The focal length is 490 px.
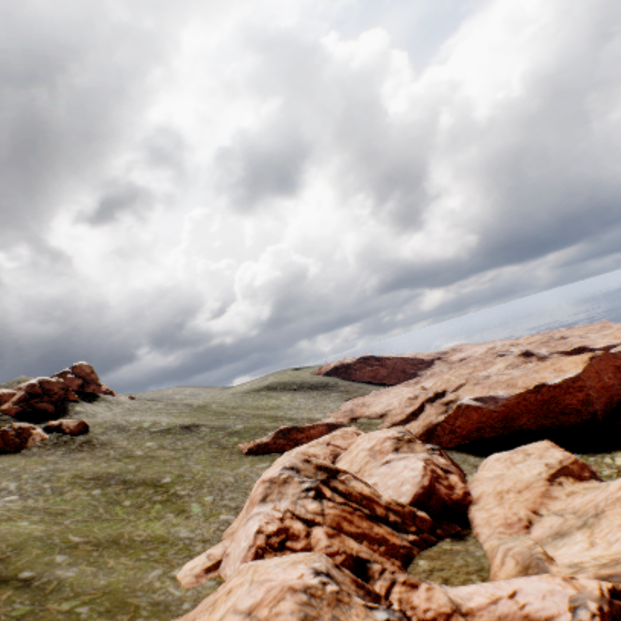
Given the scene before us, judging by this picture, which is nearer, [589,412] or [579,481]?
[579,481]

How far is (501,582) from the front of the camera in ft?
93.6

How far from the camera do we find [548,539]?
35.4 m

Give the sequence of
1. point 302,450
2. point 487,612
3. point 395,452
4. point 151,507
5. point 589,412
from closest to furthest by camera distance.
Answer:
point 487,612, point 151,507, point 395,452, point 302,450, point 589,412

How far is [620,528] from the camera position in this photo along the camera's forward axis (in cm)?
3270

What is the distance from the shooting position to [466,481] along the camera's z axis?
4726 cm

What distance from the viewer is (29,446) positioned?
195 feet

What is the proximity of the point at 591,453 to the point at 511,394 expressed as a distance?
10888 millimetres

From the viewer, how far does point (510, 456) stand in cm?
4954

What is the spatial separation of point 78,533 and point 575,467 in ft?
143

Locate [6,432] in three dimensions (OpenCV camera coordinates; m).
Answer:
(-40.53, 16.62, 59.81)

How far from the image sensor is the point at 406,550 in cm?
3413

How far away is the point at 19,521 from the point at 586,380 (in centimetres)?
6690

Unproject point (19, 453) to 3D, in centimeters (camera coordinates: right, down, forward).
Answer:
(-3753, 1877, 5749)

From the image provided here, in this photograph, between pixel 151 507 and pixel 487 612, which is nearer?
pixel 487 612

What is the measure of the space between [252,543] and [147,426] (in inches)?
1802

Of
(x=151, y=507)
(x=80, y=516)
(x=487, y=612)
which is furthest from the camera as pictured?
(x=151, y=507)

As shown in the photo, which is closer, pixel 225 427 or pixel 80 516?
pixel 80 516

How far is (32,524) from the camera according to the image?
3653 centimetres

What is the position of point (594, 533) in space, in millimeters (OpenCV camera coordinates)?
(19172, 15542, 33437)

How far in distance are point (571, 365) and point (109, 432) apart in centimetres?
6451

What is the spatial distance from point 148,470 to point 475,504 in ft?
113

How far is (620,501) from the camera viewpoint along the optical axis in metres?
35.1
